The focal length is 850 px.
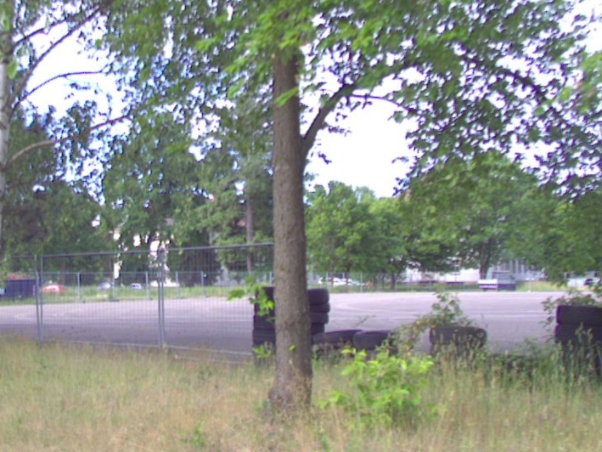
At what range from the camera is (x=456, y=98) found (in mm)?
8001

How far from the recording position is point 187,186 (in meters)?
10.6

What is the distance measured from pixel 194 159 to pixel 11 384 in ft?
11.2

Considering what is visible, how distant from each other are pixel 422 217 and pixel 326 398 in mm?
2061

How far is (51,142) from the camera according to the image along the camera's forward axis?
33.3 feet

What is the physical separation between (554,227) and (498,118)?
6.81ft

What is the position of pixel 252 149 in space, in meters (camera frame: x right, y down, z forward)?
(-0.48, -0.70, 8.07)

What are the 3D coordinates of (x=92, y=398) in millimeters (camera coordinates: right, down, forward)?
(-2048, 1644, 8057)

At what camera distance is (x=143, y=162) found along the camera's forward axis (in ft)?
37.6

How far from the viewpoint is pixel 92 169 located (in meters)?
12.1

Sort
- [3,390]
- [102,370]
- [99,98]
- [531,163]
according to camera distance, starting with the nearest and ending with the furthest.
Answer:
[3,390] < [531,163] < [102,370] < [99,98]

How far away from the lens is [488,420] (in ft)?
23.1

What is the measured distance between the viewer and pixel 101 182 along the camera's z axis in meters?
11.8

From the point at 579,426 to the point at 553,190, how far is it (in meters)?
2.53

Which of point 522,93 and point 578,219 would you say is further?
point 578,219

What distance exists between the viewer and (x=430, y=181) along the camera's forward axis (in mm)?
7407

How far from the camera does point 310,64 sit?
4.99 metres

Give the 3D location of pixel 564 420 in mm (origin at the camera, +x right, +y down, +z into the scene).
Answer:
(2026, 1507, 7208)

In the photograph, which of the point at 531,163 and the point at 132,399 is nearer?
the point at 132,399

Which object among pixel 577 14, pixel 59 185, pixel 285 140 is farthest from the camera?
pixel 59 185

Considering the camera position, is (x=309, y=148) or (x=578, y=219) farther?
(x=578, y=219)

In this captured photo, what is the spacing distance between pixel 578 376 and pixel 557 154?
82.2 inches

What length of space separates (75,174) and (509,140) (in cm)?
636
